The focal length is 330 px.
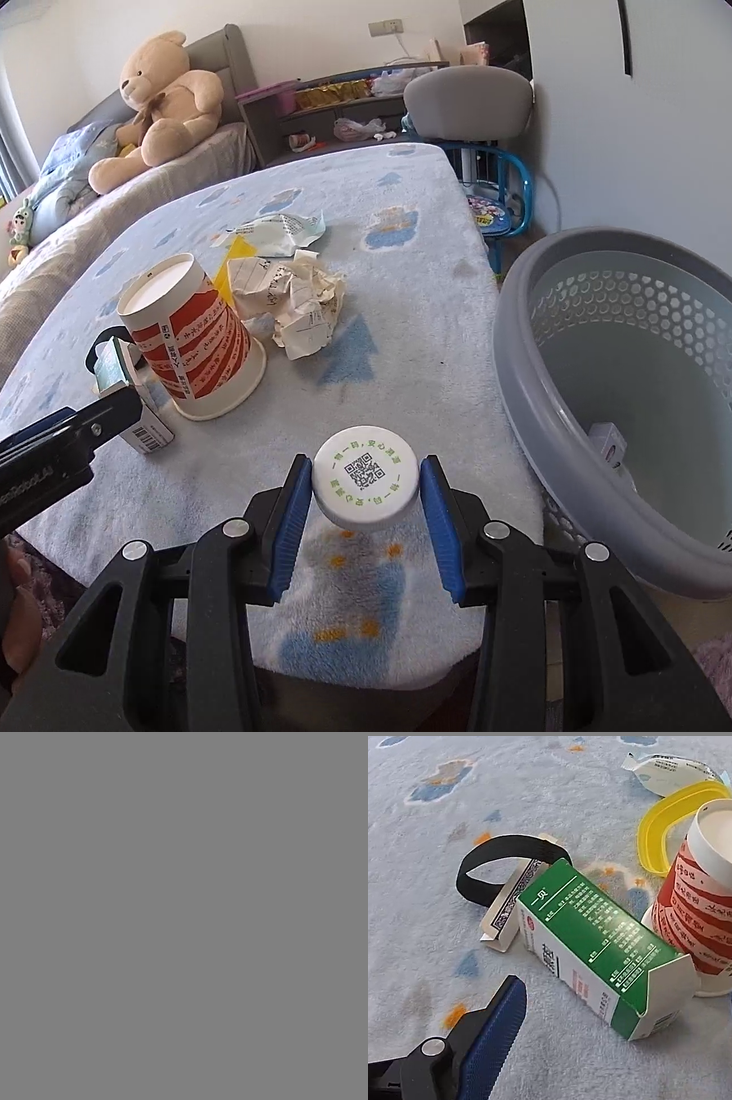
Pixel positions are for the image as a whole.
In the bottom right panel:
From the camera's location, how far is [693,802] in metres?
0.20

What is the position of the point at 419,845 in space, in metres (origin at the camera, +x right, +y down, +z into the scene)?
(-0.104, -0.054, 0.236)

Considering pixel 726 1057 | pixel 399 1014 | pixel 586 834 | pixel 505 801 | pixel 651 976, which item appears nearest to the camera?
pixel 651 976

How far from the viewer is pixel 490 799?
26.7 centimetres

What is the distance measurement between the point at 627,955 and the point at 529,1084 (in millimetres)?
73

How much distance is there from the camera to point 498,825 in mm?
243

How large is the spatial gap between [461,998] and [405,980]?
3.7 centimetres

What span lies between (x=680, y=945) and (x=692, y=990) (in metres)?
0.03

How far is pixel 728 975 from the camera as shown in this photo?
0.457ft

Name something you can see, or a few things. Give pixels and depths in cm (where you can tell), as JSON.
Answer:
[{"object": "torn wrapper", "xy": [670, 774], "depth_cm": 24.2}, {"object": "yellow plastic ring", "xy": [670, 824]}, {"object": "small flattened box", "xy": [504, 914], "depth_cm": 17.5}, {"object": "black band", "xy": [499, 872]}]

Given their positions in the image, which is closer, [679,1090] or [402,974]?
[679,1090]

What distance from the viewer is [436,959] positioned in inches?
6.94

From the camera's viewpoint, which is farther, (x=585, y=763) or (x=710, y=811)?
(x=585, y=763)

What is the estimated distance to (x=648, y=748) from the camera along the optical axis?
12.89 inches

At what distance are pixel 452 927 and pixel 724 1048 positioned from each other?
0.16 m

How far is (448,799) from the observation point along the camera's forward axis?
271mm

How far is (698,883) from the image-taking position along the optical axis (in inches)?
4.59

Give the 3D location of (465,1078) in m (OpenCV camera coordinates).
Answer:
(-0.023, 0.039, 0.073)
